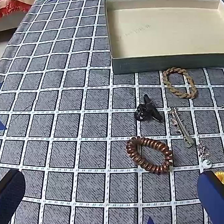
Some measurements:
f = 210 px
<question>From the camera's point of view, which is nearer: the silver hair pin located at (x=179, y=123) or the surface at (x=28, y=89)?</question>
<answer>It looks like the silver hair pin located at (x=179, y=123) is nearer.</answer>
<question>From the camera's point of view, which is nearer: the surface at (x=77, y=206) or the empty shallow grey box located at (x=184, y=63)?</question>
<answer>It looks like the surface at (x=77, y=206) is nearer.</answer>
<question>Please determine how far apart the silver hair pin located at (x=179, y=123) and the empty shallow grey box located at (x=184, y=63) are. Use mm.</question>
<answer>Somewhere around 105 millimeters.</answer>
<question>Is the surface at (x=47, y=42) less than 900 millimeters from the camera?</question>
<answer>yep</answer>
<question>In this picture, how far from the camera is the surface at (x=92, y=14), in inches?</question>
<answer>Close to 17 inches.</answer>
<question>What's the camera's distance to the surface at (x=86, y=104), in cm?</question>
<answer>Approximately 30 centimeters.</answer>
